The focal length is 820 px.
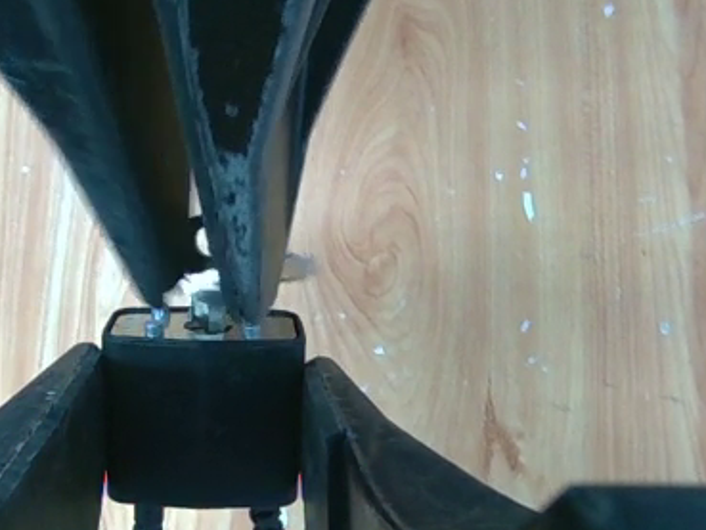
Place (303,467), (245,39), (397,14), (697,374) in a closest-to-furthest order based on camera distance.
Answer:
(245,39) → (303,467) → (697,374) → (397,14)

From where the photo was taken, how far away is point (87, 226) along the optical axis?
277 mm

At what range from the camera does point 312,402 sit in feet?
0.39

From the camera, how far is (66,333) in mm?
271

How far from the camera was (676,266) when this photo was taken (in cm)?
26.5

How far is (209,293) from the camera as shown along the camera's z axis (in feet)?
0.45

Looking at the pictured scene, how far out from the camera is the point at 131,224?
0.10m

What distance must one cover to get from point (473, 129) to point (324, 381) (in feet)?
0.56

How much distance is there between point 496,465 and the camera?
10.11 inches

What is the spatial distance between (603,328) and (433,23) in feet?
0.37

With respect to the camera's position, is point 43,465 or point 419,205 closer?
point 43,465

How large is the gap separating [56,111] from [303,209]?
0.19 m

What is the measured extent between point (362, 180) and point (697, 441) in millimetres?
127

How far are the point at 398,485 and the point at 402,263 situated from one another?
18.4 cm

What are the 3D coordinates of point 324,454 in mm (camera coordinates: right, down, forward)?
(-4, 23, 99)

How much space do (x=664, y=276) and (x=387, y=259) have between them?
8.4 centimetres

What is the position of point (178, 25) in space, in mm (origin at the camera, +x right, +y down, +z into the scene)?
(-17, -23, 77)

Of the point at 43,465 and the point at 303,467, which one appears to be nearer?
the point at 43,465

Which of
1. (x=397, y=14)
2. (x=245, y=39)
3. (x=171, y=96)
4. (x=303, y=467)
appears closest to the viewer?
(x=245, y=39)

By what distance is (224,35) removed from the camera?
0.255 ft

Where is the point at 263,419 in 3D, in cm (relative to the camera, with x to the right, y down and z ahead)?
(-1.5, 2.5, 13.2)

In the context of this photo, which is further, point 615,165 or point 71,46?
point 615,165

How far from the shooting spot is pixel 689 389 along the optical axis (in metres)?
0.26
